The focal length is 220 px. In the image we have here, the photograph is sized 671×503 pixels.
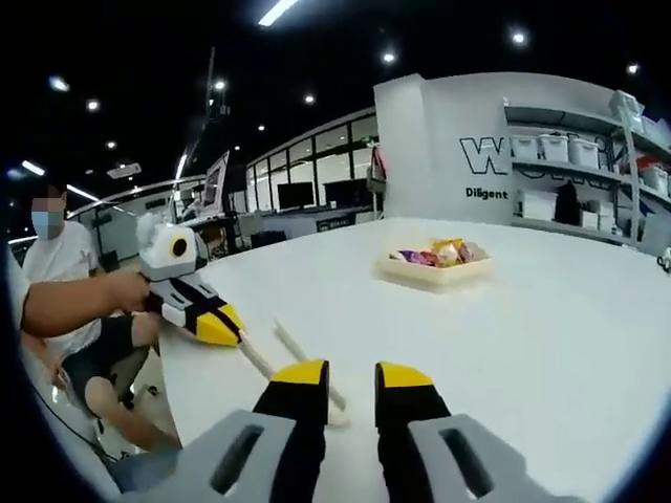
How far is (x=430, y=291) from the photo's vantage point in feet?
0.98

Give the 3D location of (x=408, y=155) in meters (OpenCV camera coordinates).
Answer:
(0.730, -1.305, 2.405)

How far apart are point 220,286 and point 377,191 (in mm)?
2602

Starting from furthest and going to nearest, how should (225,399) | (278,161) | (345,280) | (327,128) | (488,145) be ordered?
(278,161), (327,128), (488,145), (345,280), (225,399)

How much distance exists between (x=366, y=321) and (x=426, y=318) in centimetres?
6.9

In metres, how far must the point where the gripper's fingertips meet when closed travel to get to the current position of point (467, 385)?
0.09

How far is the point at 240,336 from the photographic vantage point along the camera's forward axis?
205 millimetres

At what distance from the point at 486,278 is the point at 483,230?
1.827 ft

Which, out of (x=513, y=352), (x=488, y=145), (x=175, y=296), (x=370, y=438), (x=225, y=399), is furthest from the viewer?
(x=488, y=145)

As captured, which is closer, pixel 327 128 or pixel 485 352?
pixel 485 352

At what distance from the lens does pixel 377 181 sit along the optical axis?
266.3cm

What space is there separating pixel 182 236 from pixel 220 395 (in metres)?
0.19

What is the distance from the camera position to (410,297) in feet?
0.96

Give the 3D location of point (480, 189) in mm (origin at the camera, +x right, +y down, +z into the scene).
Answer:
(1579, -878, 2201)

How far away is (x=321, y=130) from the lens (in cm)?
382.1

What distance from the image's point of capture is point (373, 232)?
80.2 centimetres

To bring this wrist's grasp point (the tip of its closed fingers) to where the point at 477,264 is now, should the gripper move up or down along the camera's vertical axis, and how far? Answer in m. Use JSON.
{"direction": "up", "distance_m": 0.052}

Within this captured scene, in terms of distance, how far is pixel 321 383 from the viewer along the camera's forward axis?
2.98 inches

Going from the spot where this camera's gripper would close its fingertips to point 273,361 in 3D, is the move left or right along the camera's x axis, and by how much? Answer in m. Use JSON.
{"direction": "left", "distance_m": 0.081}

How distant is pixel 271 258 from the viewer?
55.0cm

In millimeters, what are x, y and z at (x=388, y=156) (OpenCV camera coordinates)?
(513, -1358, 2576)

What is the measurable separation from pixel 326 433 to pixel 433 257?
321 mm

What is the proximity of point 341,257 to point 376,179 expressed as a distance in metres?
2.40

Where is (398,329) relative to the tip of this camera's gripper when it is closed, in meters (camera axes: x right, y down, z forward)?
(0.042, 0.015, 0.094)

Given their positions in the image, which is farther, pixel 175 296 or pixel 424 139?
pixel 424 139

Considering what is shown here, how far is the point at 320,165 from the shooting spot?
13.483 feet
